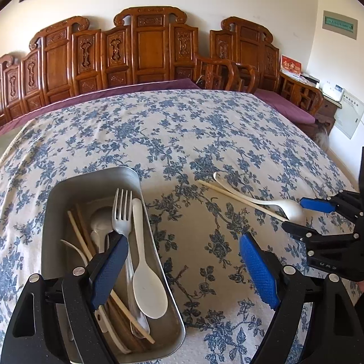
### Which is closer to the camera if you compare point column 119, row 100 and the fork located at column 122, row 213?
the fork located at column 122, row 213

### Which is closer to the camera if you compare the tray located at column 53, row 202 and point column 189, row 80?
the tray located at column 53, row 202

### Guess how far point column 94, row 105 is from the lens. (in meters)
0.494 m

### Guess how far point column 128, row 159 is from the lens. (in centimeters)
30.1 cm

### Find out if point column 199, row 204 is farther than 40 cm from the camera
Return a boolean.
false

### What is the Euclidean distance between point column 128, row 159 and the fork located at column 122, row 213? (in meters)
0.128 m

